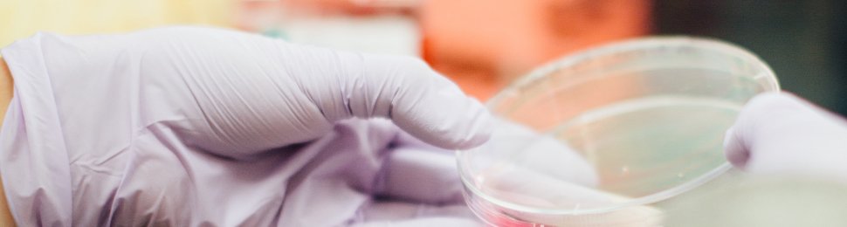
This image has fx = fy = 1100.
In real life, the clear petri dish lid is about 9.4 cm long.
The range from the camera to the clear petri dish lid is 33.6 cm.
